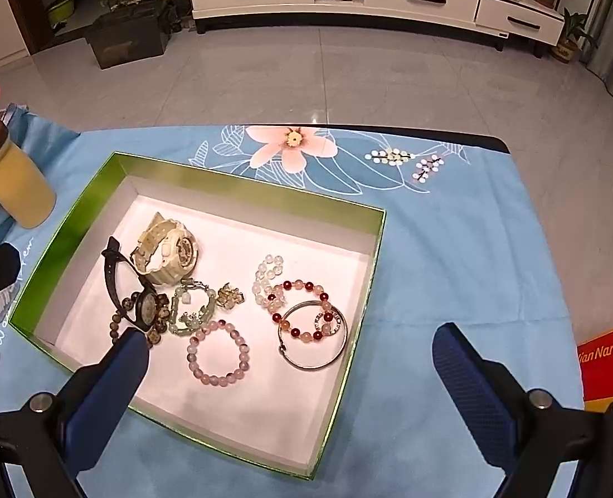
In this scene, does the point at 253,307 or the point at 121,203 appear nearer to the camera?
the point at 253,307

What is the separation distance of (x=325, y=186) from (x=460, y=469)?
12.47 inches

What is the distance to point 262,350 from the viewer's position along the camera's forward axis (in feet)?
0.92

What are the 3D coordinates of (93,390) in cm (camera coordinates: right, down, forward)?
(-5.5, 3.8, 7.2)

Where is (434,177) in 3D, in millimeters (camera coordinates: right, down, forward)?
(154, -83, 384)

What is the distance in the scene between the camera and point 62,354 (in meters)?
0.25

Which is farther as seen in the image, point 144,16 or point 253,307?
point 144,16

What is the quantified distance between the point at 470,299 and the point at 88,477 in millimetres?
397

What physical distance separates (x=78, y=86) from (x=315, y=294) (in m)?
1.71

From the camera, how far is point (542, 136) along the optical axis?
3.685 feet

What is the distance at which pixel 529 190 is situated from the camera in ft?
3.19

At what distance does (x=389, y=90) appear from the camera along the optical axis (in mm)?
1207

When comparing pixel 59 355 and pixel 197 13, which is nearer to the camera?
pixel 59 355

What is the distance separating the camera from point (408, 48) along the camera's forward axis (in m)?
1.40

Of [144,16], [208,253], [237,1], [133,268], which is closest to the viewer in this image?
[133,268]

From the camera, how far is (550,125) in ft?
3.83

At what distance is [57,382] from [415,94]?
1380mm

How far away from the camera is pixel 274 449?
23.9cm

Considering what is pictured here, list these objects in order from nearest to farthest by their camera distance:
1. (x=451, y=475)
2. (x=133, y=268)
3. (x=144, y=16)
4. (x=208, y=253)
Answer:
1. (x=451, y=475)
2. (x=133, y=268)
3. (x=208, y=253)
4. (x=144, y=16)

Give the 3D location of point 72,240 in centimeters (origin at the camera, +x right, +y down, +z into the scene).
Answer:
(-22.5, -0.5, 27.6)

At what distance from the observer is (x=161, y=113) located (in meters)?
1.13

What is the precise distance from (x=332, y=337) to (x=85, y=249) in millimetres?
257

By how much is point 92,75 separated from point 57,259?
1.62 metres
